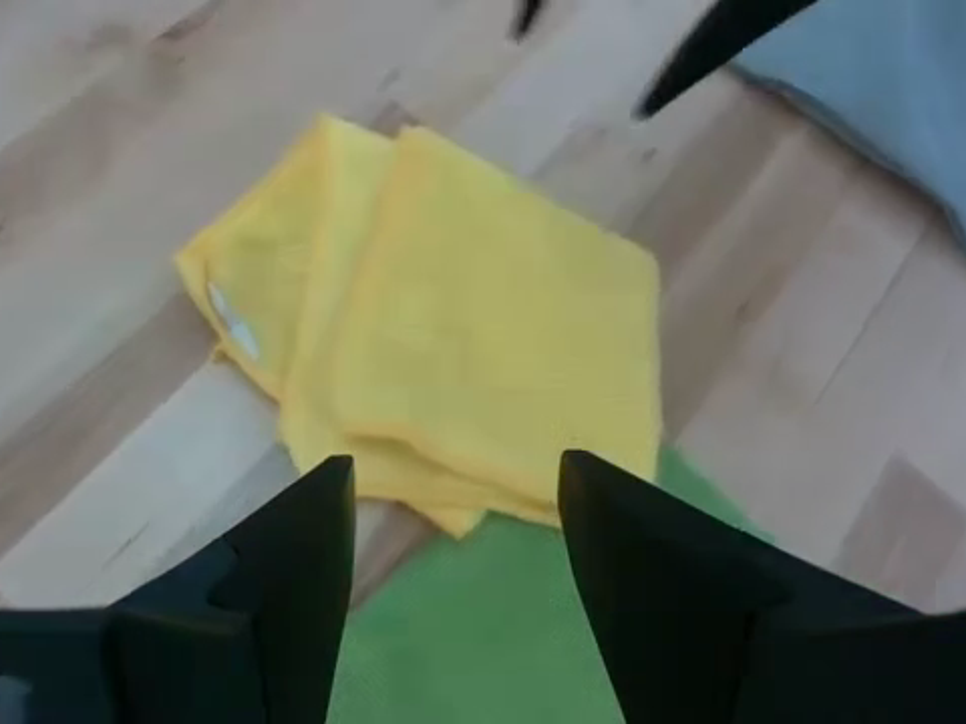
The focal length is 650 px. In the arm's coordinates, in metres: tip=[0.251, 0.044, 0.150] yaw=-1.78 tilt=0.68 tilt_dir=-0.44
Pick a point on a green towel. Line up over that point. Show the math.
Green towel: pixel (471, 650)
Where the gripper would land: (348, 539)
Error right in the picture ≈ 0.049 m
Error up in the picture ≈ -0.043 m
Picture right, in the arm's axes = (cos(yaw), sin(yaw)) = (cos(-1.78), sin(-1.78)) = (-0.208, -0.978)
Picture up, in the arm's axes = (-sin(yaw), cos(yaw)) = (0.978, -0.208)
Move = error right * picture right + error up * picture up = 0.049 * (-0.208, -0.978) + (-0.043) * (0.978, -0.208) = (-0.052, -0.039) m
Goal = tip + move = (0.251, 0.044) + (-0.052, -0.039) = (0.199, 0.005) m
Distance to move = sqrt((-0.052)^2 + (-0.039)^2) = 0.065 m
Lined up before moving (within 0.02 m)? 0.065 >= 0.02, so no
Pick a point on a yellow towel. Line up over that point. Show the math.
Yellow towel: pixel (425, 308)
Where the gripper would land: (348, 539)
Error right in the picture ≈ 0.030 m
Error up in the picture ≈ 0.095 m
Picture right, in the arm's axes = (cos(yaw), sin(yaw)) = (cos(-1.78), sin(-1.78)) = (-0.208, -0.978)
Picture up, in the arm's axes = (-sin(yaw), cos(yaw)) = (0.978, -0.208)
Move = error right * picture right + error up * picture up = 0.030 * (-0.208, -0.978) + 0.095 * (0.978, -0.208) = (0.087, -0.049) m
Goal = tip + move = (0.251, 0.044) + (0.087, -0.049) = (0.338, -0.005) m
Distance to move = sqrt(0.087^2 + (-0.049)^2) = 0.100 m
Lined up before moving (within 0.02 m)? 0.100 >= 0.02, so no
